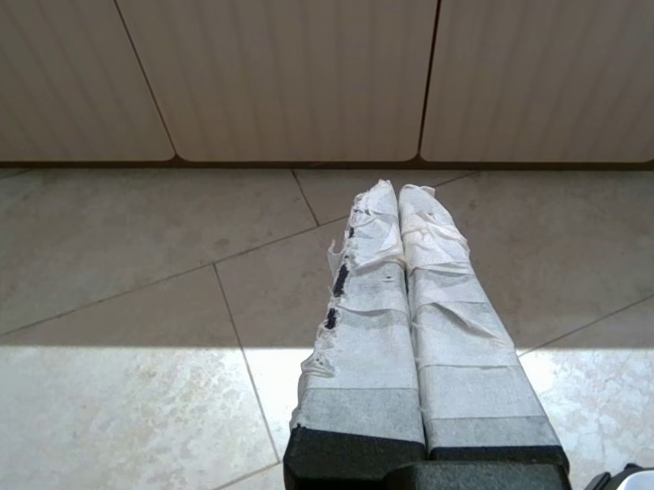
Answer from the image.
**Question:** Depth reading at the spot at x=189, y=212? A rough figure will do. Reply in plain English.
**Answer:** Looking through the camera, the spot at x=189, y=212 is about 96 centimetres away.

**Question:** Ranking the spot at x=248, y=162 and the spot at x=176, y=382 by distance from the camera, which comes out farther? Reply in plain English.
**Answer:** Looking at the spot at x=248, y=162 and the spot at x=176, y=382, the one further back is the spot at x=248, y=162.

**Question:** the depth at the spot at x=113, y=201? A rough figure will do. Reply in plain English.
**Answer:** The estimated depth of the spot at x=113, y=201 from the camera is 98 centimetres.

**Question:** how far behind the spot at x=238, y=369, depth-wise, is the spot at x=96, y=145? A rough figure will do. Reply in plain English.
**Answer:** The additional distance from the camera to the spot at x=96, y=145, beyond the spot at x=238, y=369, is 14 centimetres.

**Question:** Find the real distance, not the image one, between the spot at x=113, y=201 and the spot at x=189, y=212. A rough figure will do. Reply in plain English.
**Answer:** In the real scene, the spot at x=113, y=201 and the spot at x=189, y=212 are separated by 15 centimetres, point to point.

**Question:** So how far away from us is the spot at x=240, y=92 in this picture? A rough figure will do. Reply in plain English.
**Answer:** Along the camera's viewing axis, the spot at x=240, y=92 is 82 centimetres out.

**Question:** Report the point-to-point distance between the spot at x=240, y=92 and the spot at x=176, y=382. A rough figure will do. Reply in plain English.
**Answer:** In the real scene, the spot at x=240, y=92 and the spot at x=176, y=382 are separated by 45 centimetres, point to point.

